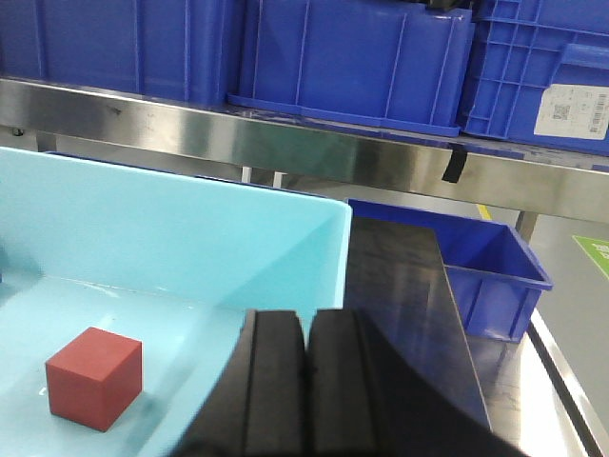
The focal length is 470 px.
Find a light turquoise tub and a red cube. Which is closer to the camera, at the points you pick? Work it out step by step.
Light turquoise tub: pixel (284, 239), depth ≈ 33.9 cm
Red cube: pixel (95, 378), depth ≈ 23.5 cm
Compare the depths: 23.5 < 33.9
Closer: red cube
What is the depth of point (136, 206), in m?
0.341
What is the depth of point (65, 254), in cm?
36.0
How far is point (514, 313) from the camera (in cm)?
95.9
